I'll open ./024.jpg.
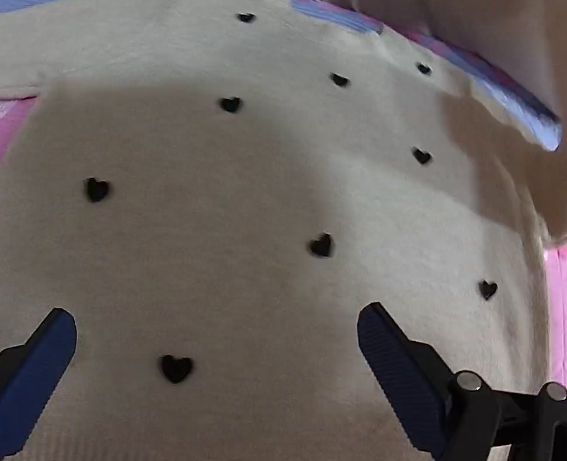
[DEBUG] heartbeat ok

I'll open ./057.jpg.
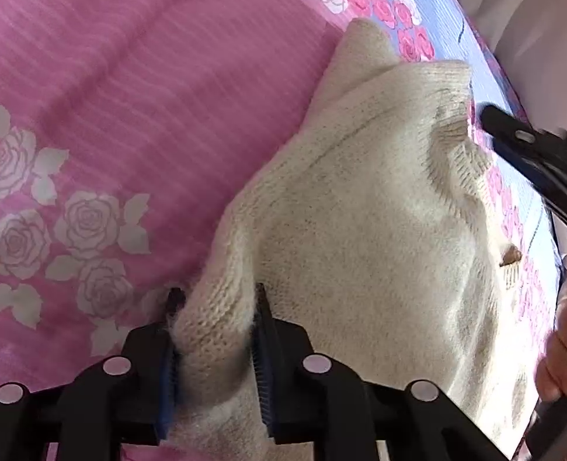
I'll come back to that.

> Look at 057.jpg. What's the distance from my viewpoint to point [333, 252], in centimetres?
Roughly 15.2 cm from the viewpoint.
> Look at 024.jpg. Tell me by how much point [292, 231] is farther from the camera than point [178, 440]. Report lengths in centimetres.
About 7.9 cm further away.
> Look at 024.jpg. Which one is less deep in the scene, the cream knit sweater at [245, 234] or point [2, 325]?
Point [2, 325] is closest.
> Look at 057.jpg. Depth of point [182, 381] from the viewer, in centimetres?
Looks like 9.7 cm.
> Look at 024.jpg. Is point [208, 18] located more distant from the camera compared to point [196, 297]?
yes
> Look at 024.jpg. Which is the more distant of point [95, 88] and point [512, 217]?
It's point [512, 217].
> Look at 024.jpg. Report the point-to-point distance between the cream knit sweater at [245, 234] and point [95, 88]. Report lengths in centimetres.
Straight line: 17.7 cm.
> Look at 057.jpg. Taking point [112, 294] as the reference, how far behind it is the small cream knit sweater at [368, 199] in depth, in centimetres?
5.4 cm more distance.
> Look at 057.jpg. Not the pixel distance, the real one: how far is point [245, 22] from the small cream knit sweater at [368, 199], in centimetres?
Just about 10.0 cm.
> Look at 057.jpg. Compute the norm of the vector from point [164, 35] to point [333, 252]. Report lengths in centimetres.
roughly 11.3 cm
